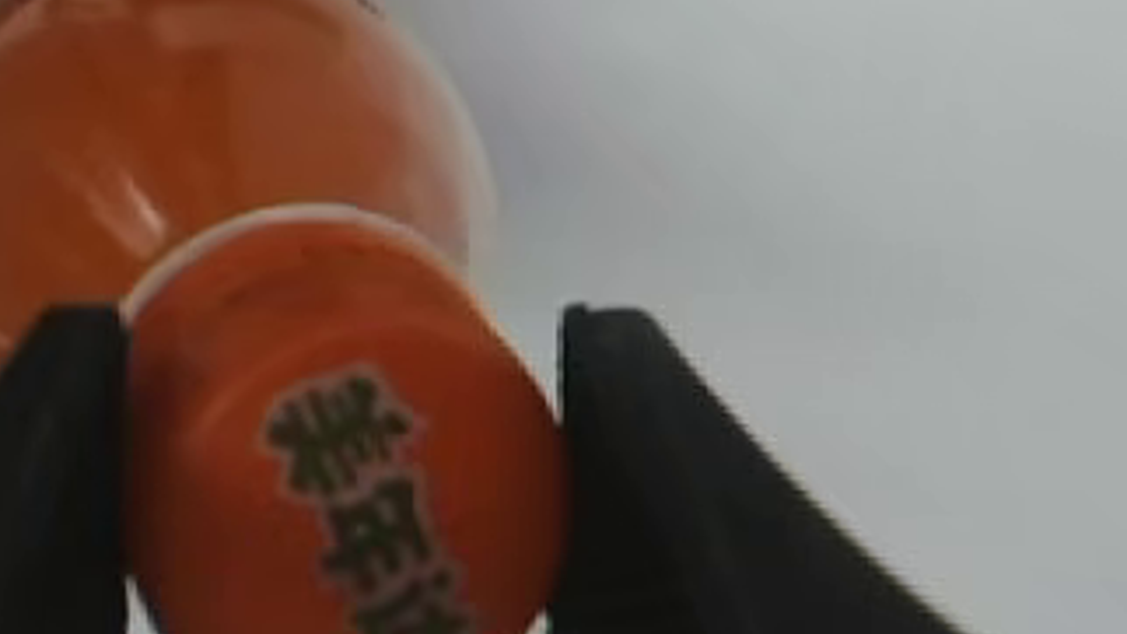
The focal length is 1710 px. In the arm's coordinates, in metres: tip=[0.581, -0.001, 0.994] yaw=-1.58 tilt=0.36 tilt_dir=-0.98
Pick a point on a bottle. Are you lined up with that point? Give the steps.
Bottle: at (152, 138)
Going straight down, the gripper lands at: (349, 449)
Offset right in the image ≈ -0.008 m
Offset up in the image ≈ 0.017 m
Image right, in the arm's axes = (cos(yaw), sin(yaw)) = (cos(-1.58), sin(-1.58)) = (-0.009, -1.000)
Image up, in the arm's axes = (-sin(yaw), cos(yaw)) = (1.000, -0.009)
Move = offset right * image right + offset up * image up = -0.008 * (-0.009, -1.000) + 0.017 * (1.000, -0.009) = (0.017, 0.008) m
Target = tip + move = (0.581, -0.001) + (0.017, 0.008) = (0.598, 0.007) m
Distance to move = sqrt(0.017^2 + 0.008^2) = 0.019 m
Lined up (within 0.02 m)? 0.019 < 0.02, so yes
